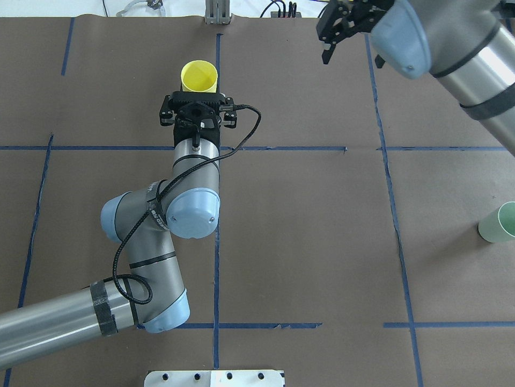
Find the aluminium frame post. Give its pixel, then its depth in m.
(217, 12), 0.992 m
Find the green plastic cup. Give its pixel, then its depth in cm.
(514, 220), 80.0 cm
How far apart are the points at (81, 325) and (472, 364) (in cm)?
73.4
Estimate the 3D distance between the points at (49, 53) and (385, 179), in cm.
91.0
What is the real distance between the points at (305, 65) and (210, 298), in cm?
63.5
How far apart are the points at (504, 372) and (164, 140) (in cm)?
85.6
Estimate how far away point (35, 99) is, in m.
0.939
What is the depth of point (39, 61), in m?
0.981
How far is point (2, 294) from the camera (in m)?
0.771
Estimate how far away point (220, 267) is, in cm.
79.6
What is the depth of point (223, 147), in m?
0.897
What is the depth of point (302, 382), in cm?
71.9
